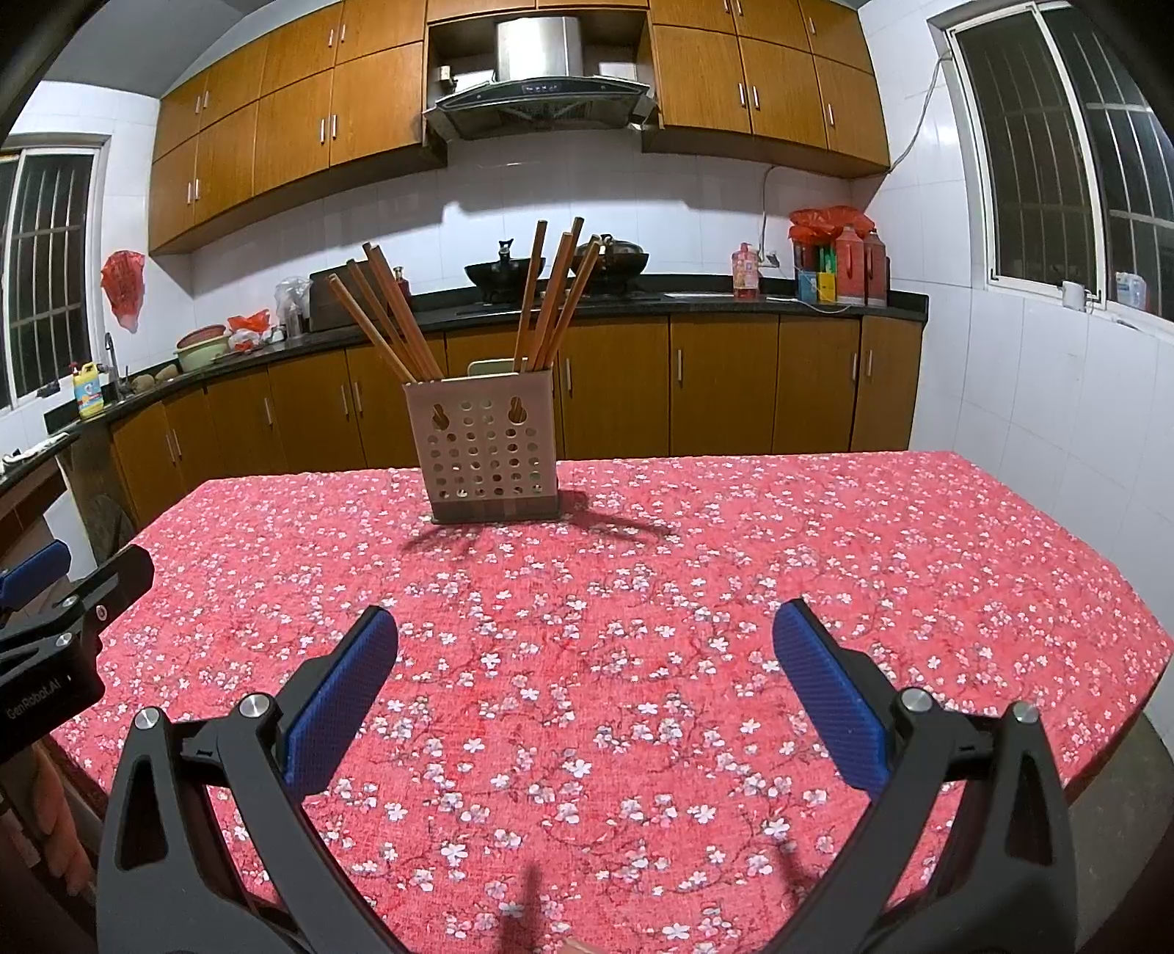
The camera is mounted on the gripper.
- Is the perforated beige plastic utensil holder's width under 20 centimetres?
[A] Yes
[B] No
- A
- From where this photo was taken, how far away is the long bamboo chopstick seen at (552, 346)?
[A] 36 centimetres
[B] 63 centimetres
[C] 21 centimetres
- A
- What's the distance from my viewpoint to the cloth seen at (588, 750)?
[A] 20 centimetres
[B] 32 centimetres
- A
